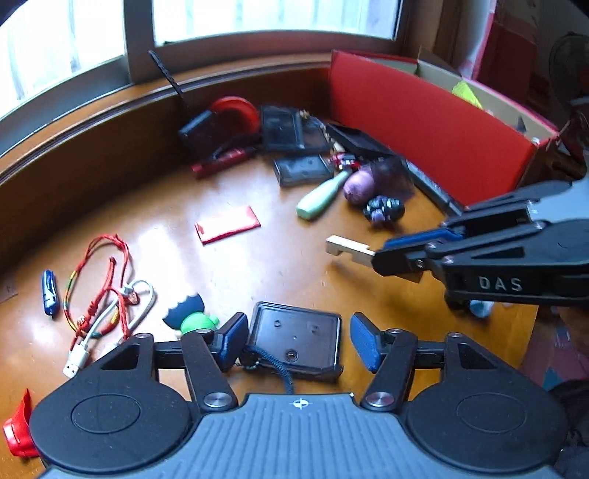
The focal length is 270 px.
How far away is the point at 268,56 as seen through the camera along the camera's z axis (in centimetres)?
38.8

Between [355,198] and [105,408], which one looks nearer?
[105,408]

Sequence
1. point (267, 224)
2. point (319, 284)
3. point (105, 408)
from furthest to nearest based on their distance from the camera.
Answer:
point (267, 224) → point (319, 284) → point (105, 408)

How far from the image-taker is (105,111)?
0.721ft

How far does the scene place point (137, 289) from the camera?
0.634 ft

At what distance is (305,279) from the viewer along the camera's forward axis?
0.215 metres

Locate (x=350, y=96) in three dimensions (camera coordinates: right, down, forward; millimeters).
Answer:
(77, -241, 373)

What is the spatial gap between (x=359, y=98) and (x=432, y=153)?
0.473ft

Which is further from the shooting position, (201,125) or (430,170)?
(430,170)

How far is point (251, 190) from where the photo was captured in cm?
28.2

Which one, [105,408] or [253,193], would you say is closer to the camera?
[105,408]

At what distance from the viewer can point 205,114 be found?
11.18 inches

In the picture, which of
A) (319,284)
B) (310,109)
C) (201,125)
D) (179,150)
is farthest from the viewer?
(310,109)

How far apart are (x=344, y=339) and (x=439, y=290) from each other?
10.0 cm

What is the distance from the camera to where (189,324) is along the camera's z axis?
158mm

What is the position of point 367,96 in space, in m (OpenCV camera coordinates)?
(0.097, -0.227, 0.347)

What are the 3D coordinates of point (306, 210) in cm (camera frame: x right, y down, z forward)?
(0.5, -3.8, 25.0)

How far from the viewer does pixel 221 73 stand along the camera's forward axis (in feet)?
0.967

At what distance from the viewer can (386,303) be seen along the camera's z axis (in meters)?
0.204

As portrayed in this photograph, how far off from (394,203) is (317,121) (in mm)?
227

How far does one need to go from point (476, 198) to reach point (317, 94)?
301 mm

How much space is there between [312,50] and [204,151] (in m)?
0.376

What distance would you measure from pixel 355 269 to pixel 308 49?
1.595 feet
